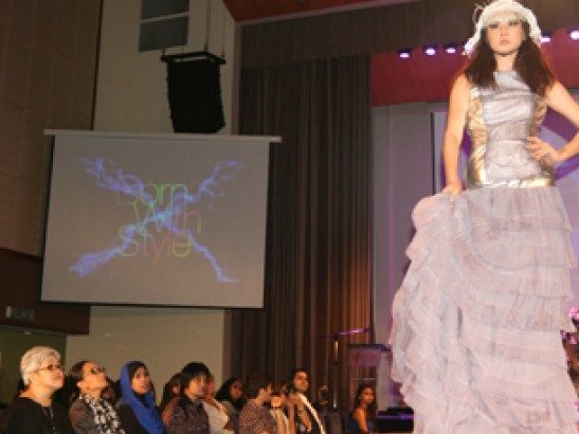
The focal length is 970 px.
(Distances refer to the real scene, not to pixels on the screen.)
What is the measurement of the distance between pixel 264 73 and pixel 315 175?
1362mm

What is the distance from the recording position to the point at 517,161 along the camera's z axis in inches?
110

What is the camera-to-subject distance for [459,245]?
274 cm

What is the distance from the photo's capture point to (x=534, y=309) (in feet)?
8.52

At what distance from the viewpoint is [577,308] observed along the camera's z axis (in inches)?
376

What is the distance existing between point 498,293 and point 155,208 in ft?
24.3

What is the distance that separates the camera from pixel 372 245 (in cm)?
1028

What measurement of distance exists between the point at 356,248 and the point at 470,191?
7.04 meters

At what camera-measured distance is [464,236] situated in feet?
9.00

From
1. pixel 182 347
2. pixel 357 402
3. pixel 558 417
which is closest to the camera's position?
pixel 558 417

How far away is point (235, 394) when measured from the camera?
7.74 meters

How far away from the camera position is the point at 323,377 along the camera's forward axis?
972cm

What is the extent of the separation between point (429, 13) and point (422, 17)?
0.25 feet

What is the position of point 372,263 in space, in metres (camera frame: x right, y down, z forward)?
(0.89, 0.50, 10.39)

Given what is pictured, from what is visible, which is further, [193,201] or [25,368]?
[193,201]

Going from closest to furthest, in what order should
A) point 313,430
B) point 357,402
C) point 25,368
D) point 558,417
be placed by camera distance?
point 558,417
point 25,368
point 313,430
point 357,402

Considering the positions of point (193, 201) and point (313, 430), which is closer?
point (313, 430)

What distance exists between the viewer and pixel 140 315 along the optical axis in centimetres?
1053

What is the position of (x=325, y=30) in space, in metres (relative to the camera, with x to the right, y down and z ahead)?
(0.38, -1.99, 10.28)

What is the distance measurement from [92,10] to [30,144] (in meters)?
2.05

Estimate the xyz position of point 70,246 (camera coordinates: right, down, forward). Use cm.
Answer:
(-219, 29, 974)

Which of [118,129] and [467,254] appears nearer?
[467,254]

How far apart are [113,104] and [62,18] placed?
43.4 inches
